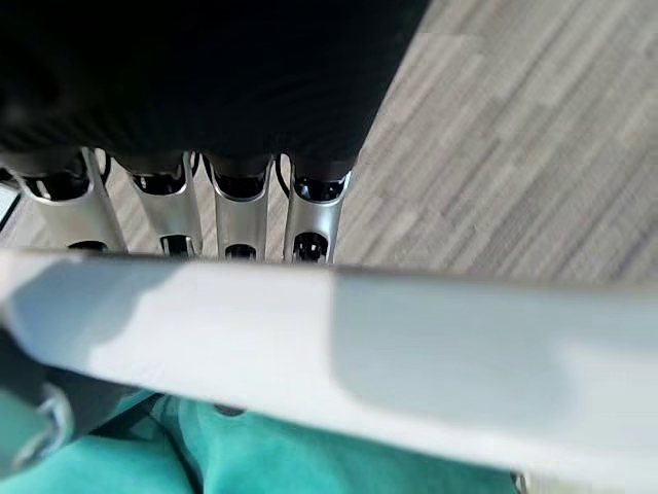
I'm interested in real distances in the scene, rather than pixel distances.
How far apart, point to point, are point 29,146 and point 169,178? 49 millimeters
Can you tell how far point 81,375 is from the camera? 86 millimeters
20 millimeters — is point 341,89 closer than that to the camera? no
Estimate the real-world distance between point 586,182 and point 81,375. 744 millimeters
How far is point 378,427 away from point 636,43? 834 millimeters
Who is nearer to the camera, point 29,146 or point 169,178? point 29,146
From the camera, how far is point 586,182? 569 millimeters
